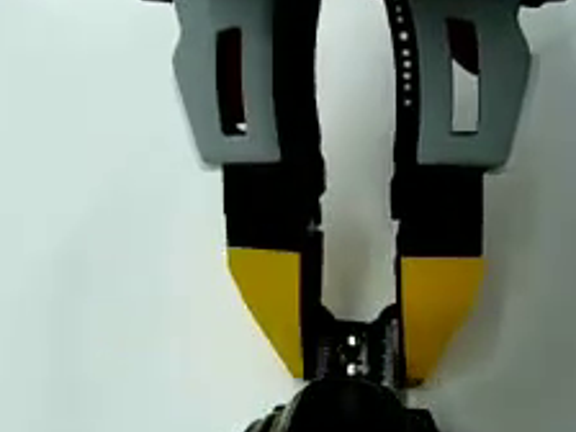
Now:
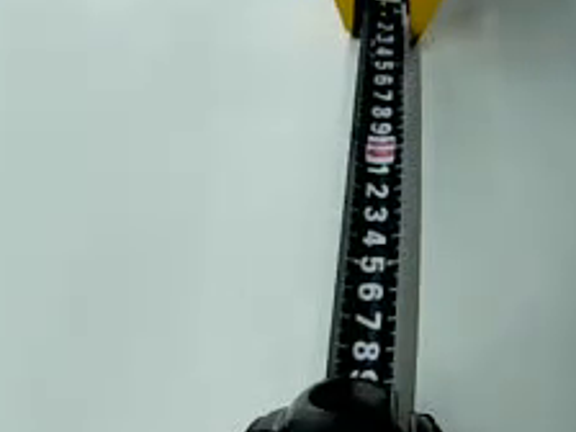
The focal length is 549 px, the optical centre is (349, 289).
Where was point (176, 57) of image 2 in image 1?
[140, 65]
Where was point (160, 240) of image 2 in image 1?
[134, 254]
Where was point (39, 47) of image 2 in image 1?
[3, 62]
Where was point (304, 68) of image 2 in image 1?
hidden
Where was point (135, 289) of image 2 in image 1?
[111, 306]
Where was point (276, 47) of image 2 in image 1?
hidden
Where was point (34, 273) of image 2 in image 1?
[10, 296]
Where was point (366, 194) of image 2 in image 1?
moved
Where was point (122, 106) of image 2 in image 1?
[88, 119]
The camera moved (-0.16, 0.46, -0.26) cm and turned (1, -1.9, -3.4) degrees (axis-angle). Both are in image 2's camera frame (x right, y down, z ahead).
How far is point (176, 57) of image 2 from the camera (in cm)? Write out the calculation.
Same point in image 1: (140, 65)
Lens distortion: too large to triangulate
Estimated depth ≈ 25.9 cm
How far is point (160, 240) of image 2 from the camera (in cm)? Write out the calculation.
Same point in image 1: (134, 254)
Lens distortion: too large to triangulate
Estimated depth ≈ 20.3 cm
